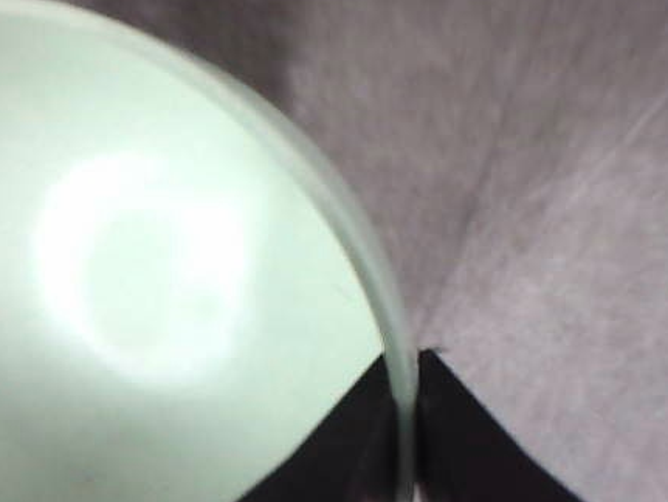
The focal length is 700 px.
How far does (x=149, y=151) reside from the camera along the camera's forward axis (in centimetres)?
13.9

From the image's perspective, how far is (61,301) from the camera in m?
0.155

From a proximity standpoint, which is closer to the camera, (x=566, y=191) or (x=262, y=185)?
(x=262, y=185)

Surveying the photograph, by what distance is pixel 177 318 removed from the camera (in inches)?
6.17

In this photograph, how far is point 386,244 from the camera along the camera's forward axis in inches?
7.80

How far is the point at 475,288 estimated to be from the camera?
0.197m

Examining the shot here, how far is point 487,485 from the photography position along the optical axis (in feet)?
0.266

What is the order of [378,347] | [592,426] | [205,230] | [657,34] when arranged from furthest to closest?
[592,426] → [657,34] → [205,230] → [378,347]

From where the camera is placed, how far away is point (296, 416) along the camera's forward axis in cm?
14.2

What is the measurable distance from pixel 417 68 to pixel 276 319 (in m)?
0.079

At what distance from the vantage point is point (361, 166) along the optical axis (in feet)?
0.631

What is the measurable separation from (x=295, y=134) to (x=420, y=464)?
2.11 inches

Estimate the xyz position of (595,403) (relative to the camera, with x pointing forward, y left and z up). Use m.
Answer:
(0.201, -0.076, -0.045)

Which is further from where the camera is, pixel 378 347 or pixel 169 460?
pixel 169 460

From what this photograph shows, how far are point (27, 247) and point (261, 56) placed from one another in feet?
0.251

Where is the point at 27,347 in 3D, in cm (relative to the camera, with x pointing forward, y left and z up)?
(15.4, 6.3, -2.0)

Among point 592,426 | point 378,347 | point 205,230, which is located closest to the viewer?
point 378,347

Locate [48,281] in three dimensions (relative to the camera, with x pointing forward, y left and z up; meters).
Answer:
(0.153, 0.059, -0.006)

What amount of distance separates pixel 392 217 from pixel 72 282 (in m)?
0.083

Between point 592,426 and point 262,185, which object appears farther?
point 592,426

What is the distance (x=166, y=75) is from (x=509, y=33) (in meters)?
0.093

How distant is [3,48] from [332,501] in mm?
91

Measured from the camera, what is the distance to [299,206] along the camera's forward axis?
13.4 cm
